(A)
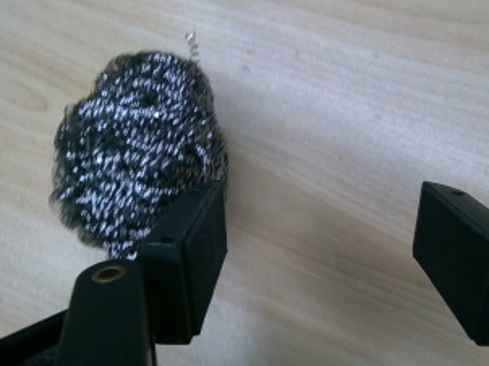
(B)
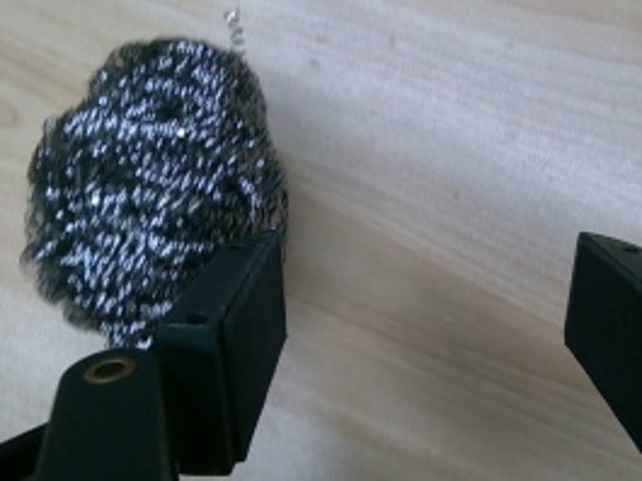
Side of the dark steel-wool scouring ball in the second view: left.
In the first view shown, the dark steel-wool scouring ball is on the left.
